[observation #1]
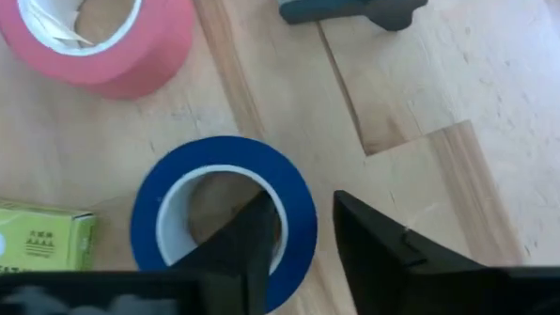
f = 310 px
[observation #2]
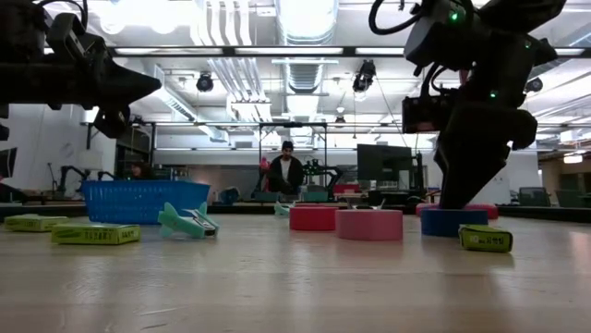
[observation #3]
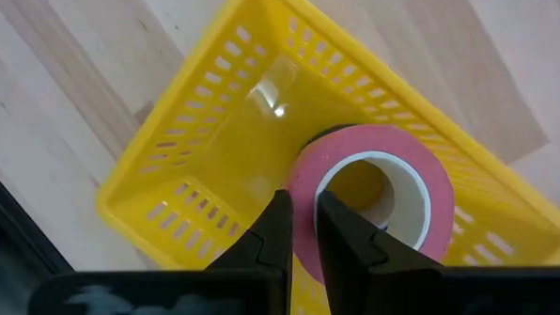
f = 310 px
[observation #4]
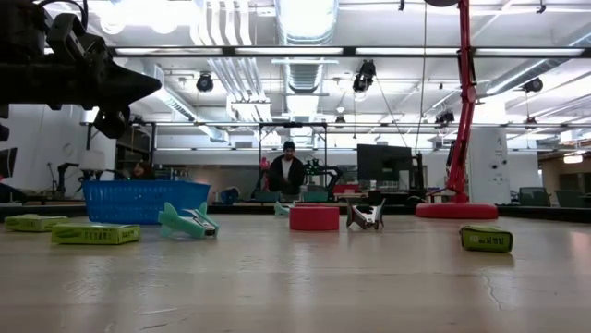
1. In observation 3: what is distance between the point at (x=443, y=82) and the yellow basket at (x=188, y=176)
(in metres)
~0.146 meters
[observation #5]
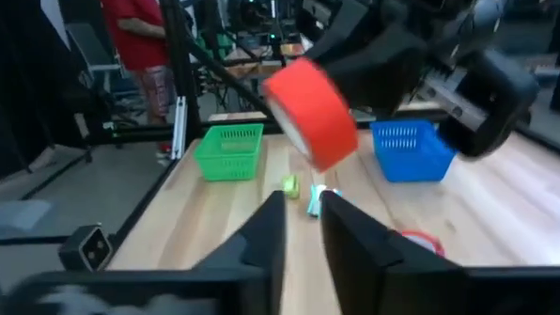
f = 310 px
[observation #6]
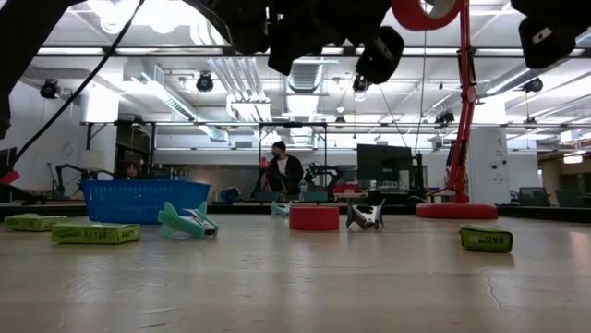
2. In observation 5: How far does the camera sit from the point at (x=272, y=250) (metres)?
That's 0.067 meters.
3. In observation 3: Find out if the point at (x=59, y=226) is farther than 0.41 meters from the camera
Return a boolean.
False
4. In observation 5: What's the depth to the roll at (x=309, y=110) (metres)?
About 0.147 meters from the camera.
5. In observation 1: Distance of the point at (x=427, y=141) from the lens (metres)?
The depth is 0.122 meters.
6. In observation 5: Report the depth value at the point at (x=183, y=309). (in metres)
Maybe 0.034 meters.
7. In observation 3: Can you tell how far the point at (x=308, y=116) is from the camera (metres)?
It's 0.164 meters away.
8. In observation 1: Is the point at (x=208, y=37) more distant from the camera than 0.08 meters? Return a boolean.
True
